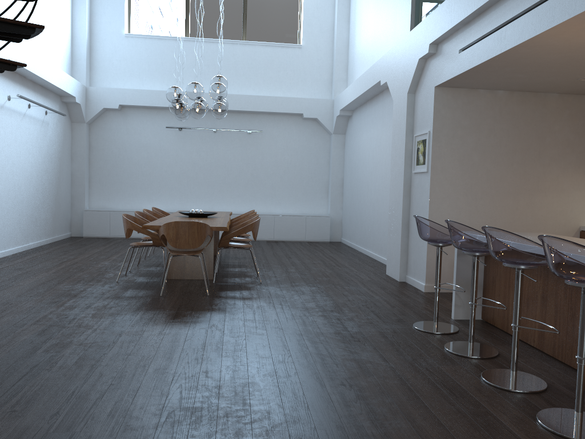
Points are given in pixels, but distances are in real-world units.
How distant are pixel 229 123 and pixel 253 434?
10096mm

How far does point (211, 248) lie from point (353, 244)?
191 inches

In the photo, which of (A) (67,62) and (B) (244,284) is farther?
(A) (67,62)

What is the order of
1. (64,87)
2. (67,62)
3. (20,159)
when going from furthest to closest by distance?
(67,62) → (64,87) → (20,159)

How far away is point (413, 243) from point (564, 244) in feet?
13.7

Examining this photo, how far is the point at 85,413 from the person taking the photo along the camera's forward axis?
267 cm

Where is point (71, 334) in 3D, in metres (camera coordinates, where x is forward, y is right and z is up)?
(4.05, -1.76, -0.92)

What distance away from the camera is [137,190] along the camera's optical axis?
11803 mm

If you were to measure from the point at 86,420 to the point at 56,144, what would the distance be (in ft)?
29.4

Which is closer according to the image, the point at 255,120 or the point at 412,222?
the point at 412,222

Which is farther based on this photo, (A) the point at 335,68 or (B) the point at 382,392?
(A) the point at 335,68

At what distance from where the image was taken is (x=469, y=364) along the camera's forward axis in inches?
143

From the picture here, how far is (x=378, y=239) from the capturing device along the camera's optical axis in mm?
9020

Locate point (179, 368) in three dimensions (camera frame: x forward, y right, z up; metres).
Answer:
(3.36, -0.75, -0.99)

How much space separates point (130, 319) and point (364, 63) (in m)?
7.61

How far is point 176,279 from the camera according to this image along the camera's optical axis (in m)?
6.59

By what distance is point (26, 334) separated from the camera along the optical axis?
4.01 meters

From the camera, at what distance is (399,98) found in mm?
7097

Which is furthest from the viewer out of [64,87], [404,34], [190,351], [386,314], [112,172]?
[112,172]

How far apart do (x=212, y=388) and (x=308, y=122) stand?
974cm

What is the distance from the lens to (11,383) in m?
3.04

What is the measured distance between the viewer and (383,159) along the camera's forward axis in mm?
8829

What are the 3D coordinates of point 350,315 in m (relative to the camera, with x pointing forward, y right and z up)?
(4.97, 0.57, -0.94)
